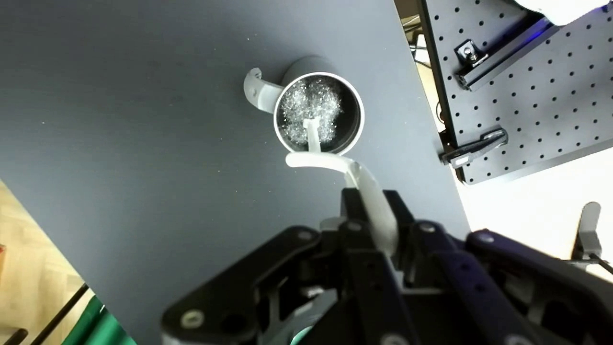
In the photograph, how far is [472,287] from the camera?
0.089 metres

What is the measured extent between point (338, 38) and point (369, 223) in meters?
0.443

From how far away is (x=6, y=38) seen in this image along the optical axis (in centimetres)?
51.1

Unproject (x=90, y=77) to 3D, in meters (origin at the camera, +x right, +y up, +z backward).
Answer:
(-0.330, 0.147, -0.532)

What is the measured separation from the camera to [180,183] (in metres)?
0.597

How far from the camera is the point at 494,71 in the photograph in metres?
0.513

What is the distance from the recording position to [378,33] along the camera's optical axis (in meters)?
0.519

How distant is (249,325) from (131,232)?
624 millimetres

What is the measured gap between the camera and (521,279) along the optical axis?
10.8 centimetres

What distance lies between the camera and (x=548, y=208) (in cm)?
153.8

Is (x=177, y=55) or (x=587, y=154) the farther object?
(x=587, y=154)

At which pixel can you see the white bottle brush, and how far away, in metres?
[368, 187], 0.162 metres

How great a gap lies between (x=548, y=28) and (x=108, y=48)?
0.634 meters

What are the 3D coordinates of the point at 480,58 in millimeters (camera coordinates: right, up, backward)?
(248, 167, -506)

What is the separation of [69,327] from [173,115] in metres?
1.482

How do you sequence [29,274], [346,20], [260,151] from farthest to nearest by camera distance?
1. [29,274]
2. [260,151]
3. [346,20]

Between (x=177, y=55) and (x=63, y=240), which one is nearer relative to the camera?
(x=177, y=55)

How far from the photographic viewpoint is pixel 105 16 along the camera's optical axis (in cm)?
50.3
